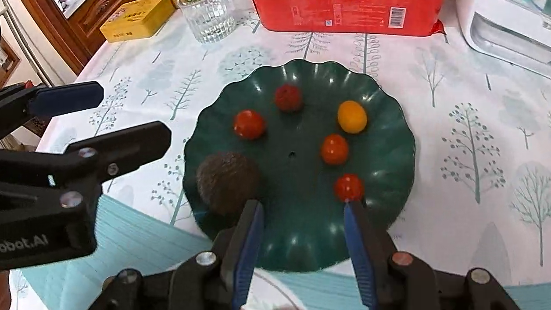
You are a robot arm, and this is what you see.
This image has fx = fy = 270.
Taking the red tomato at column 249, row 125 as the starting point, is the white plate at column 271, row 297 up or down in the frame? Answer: Down
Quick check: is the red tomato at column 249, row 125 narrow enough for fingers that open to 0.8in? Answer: No
